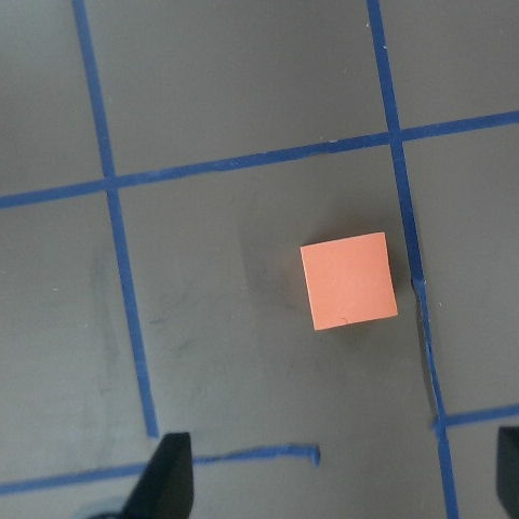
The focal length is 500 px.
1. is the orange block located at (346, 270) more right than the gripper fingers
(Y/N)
Y
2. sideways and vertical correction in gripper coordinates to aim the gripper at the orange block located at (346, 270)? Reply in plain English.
To line the gripper up with the orange block located at (346, 270) in its own frame, it should move 1.7 cm to the right and 2.9 cm up.
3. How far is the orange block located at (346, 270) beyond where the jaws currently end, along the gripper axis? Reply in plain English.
The fingertips would come level with the orange block located at (346, 270) after a forward move of 21.1 cm.
